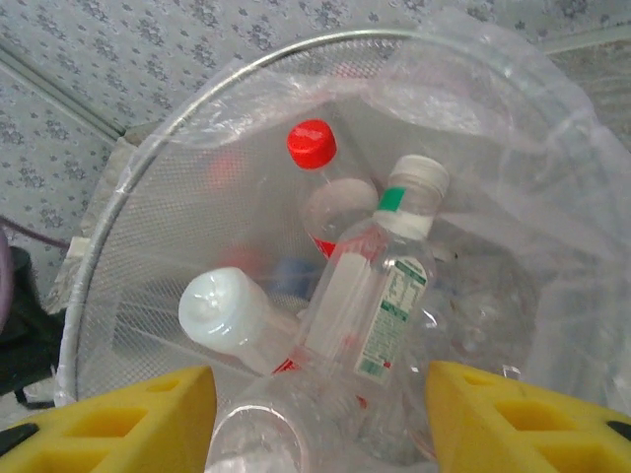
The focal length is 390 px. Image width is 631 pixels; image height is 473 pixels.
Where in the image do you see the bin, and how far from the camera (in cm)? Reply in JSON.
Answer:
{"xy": [128, 197], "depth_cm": 24.4}

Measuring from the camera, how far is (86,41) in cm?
65.8

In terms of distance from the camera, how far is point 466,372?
0.273ft

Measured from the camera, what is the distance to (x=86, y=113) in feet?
2.73

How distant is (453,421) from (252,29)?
0.61m

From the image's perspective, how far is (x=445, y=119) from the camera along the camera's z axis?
7.68 inches

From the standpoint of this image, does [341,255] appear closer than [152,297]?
Yes

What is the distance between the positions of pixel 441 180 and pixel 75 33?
2.289 ft

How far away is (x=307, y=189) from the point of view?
0.28m

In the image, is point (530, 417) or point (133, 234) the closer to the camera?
point (530, 417)

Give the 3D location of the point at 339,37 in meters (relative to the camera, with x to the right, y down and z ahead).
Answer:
(0.012, -0.109, 0.210)

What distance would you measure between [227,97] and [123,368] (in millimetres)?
172

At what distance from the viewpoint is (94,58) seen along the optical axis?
69.3 cm

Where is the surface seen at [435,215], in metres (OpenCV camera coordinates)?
(0.081, -0.015, 0.263)

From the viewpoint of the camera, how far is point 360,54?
209 mm

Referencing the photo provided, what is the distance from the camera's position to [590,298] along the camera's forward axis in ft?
0.34

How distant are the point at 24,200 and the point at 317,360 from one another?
0.79 m

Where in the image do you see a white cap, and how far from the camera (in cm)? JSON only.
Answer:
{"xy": [422, 176], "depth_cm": 25.8}

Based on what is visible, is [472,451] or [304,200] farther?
[304,200]
